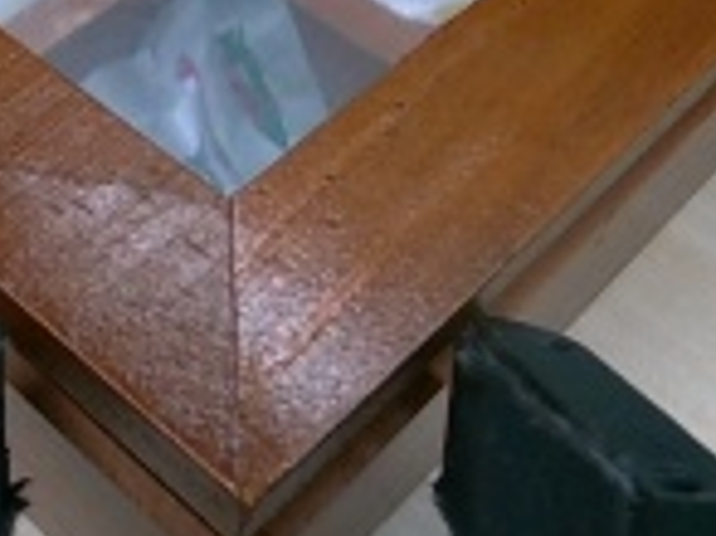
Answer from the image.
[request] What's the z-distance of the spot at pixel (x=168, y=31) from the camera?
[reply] Around 0.130m.
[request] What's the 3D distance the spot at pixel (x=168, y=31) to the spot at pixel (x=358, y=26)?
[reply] Around 0.023m.
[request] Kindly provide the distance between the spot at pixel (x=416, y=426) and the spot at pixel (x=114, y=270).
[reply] Around 0.032m.
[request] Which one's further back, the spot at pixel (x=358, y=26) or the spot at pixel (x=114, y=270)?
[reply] The spot at pixel (x=358, y=26).
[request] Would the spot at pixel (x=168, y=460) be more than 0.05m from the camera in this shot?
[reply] Yes.
